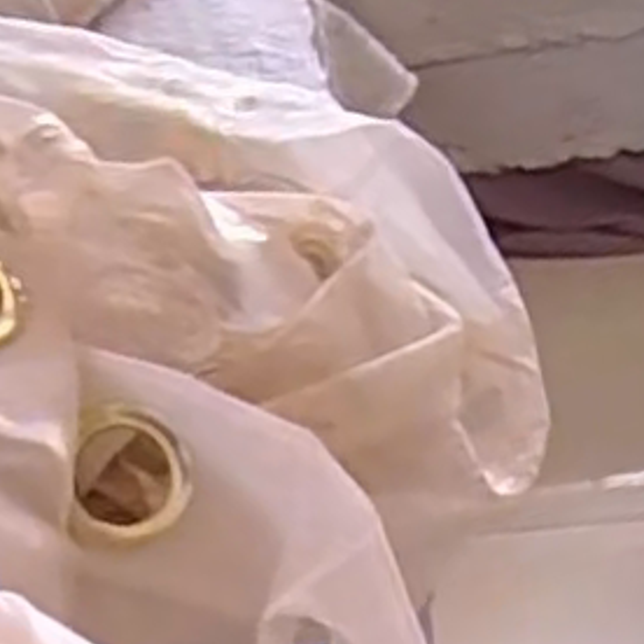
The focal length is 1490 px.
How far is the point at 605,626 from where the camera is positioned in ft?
4.263

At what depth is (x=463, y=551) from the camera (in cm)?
133.6

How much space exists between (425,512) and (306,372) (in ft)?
0.307

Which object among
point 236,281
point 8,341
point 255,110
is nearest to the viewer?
point 8,341

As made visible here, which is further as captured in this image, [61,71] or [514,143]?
[514,143]

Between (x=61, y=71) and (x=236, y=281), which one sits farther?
(x=61, y=71)

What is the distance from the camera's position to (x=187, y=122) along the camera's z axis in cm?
86.6

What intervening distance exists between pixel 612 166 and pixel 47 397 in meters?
1.055

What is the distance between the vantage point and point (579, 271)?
156.9cm

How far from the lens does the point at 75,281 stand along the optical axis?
2.238 ft

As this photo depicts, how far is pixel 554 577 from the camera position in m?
1.333

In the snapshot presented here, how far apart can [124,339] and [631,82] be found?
967mm

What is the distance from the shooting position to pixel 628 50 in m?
1.505

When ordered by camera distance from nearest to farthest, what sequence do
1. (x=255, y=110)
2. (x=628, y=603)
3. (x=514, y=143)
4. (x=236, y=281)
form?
(x=236, y=281)
(x=255, y=110)
(x=628, y=603)
(x=514, y=143)

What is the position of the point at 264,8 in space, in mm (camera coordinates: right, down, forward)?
(-50, -272, 1287)

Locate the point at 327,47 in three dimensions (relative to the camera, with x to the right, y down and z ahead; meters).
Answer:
(0.005, -0.233, 1.263)

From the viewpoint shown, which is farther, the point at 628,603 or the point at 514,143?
the point at 514,143

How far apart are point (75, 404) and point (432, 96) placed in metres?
0.954

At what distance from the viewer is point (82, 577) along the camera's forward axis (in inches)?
26.62

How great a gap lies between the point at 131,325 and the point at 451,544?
2.319ft

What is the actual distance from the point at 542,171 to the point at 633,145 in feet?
0.333

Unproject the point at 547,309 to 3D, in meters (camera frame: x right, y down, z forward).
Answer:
(0.234, -0.013, 1.546)

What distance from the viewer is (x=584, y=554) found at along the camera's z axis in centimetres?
134.9
